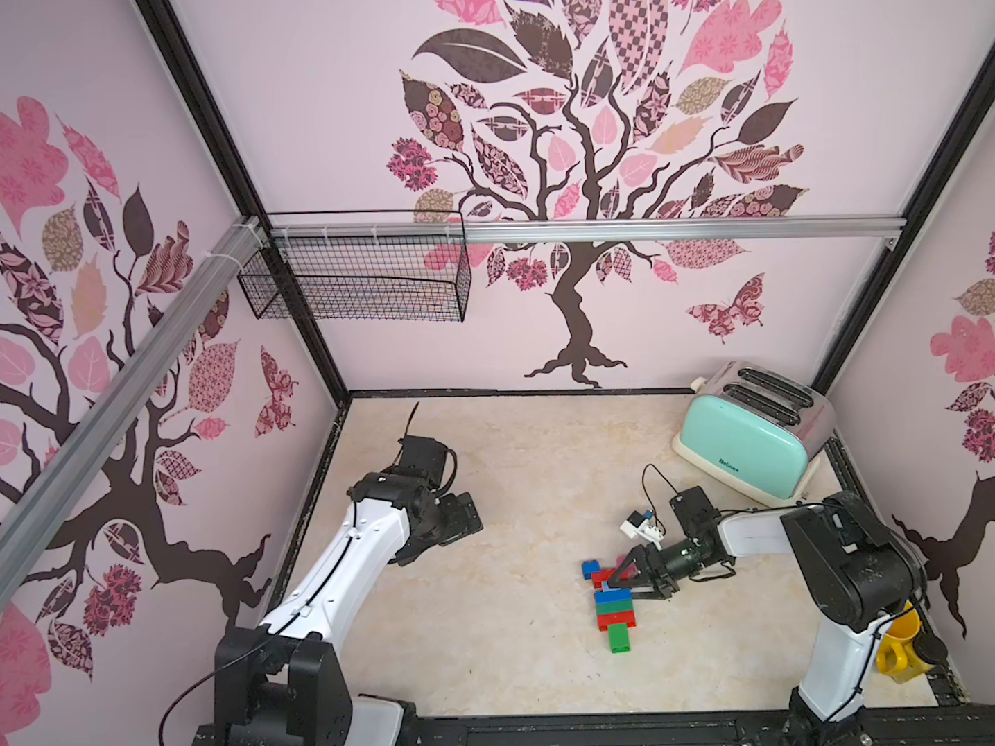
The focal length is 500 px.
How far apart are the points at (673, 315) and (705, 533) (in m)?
0.556
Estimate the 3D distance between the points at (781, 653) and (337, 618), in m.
0.721
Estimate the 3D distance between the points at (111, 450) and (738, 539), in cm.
80.4
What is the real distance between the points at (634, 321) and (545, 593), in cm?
63.1
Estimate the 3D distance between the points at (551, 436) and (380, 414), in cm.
41.4
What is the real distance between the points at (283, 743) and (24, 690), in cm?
35.2
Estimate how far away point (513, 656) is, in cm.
84.7
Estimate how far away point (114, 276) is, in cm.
63.6
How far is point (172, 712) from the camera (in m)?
0.400
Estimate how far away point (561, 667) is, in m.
0.833
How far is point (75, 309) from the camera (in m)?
0.581
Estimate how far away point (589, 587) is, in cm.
91.8
